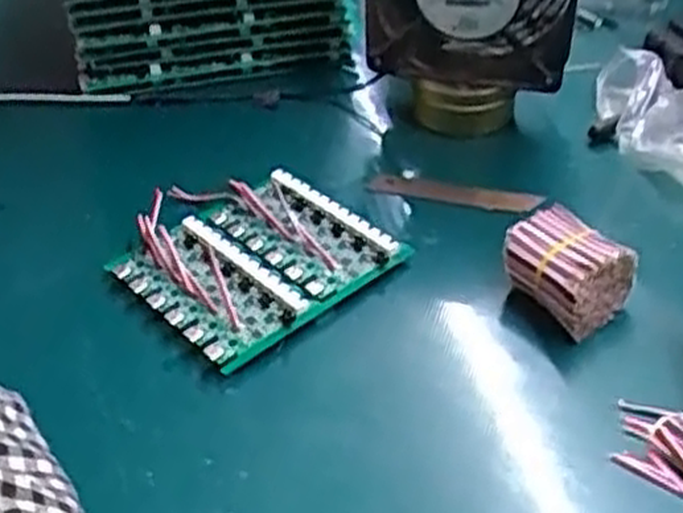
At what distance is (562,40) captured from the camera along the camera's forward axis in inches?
22.17

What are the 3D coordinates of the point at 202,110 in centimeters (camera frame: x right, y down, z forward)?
(-9.4, -9.9, 61.9)

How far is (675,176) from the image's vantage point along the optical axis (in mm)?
488

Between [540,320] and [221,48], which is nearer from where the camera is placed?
[540,320]

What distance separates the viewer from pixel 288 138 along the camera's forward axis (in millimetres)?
598

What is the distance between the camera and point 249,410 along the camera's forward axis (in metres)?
0.420

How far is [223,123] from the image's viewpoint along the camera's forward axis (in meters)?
0.608

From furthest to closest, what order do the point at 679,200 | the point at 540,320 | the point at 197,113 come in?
1. the point at 197,113
2. the point at 679,200
3. the point at 540,320

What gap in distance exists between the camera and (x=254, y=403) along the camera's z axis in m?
0.423

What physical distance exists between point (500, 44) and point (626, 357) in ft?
0.697

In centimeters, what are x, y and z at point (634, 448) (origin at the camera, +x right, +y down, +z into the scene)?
(12.2, 8.0, 38.8)

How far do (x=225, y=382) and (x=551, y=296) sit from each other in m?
0.159

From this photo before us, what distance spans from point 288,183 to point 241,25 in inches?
6.33

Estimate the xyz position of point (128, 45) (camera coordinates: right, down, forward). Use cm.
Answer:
(-14.2, -14.1, 61.1)

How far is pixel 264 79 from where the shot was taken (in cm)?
63.4

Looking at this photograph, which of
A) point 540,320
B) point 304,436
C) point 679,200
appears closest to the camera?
point 304,436

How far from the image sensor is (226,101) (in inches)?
24.59

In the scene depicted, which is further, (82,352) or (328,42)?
(328,42)

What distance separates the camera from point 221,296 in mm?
452

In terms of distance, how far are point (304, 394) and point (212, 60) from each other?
0.295 m

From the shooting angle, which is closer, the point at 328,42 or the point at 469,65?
the point at 469,65

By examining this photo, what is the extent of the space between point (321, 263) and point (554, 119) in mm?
185

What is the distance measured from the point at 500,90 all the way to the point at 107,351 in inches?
10.54
